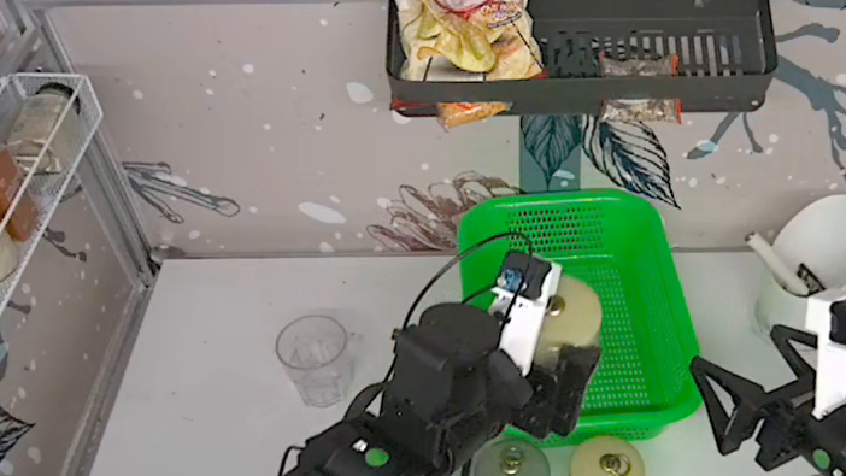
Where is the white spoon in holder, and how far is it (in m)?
(755, 240), 1.040 m
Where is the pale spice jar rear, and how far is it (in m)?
(46, 124), 0.861 m
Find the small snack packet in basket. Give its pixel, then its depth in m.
(636, 107), 0.905 m
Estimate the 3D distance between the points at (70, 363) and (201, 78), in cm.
40.7
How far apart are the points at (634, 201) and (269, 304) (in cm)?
51.4
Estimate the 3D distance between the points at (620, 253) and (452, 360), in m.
0.656
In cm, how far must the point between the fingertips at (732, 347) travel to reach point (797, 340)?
5.6
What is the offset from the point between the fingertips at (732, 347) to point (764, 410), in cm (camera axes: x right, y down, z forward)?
0.3, 4.5, -8.6
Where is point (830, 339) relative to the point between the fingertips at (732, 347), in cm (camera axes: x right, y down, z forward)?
4.6, -0.9, -10.6
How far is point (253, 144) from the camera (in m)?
1.134
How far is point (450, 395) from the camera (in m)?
0.587
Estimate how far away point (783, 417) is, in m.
0.646
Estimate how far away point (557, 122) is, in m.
1.136
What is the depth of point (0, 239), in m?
0.759
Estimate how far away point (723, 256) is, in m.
1.235
